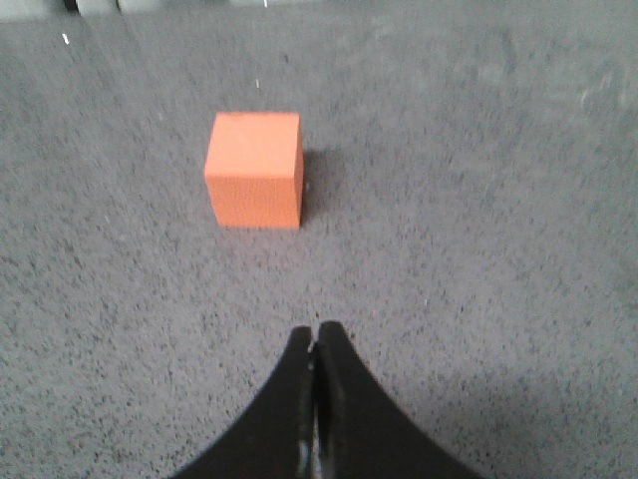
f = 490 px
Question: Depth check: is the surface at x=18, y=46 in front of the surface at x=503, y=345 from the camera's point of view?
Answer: No.

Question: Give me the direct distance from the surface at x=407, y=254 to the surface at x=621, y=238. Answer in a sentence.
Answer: That's roughly 15.3cm.

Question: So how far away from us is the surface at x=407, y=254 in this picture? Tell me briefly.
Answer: Roughly 34.9cm from the viewpoint.

